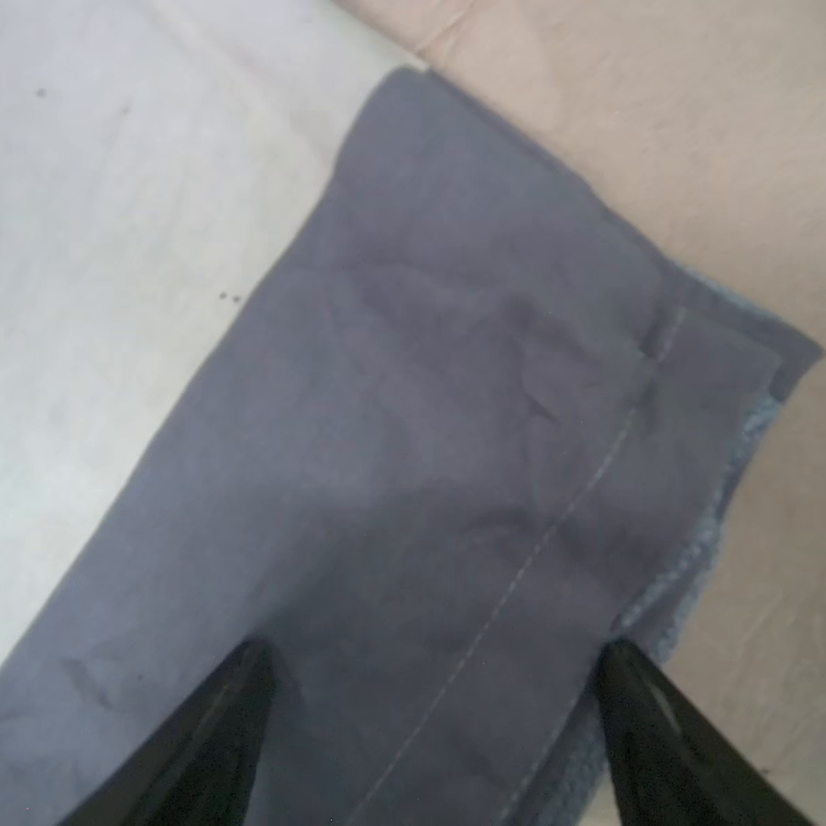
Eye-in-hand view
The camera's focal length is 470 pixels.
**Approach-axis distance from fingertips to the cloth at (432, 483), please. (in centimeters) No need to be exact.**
That'd be 2 cm.

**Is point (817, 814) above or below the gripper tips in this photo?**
Point (817, 814) appears below the gripper tips in the photo.

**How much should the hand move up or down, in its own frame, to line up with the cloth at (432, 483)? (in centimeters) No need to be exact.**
Move the gripper 3 cm up.

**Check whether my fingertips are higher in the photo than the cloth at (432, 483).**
No.

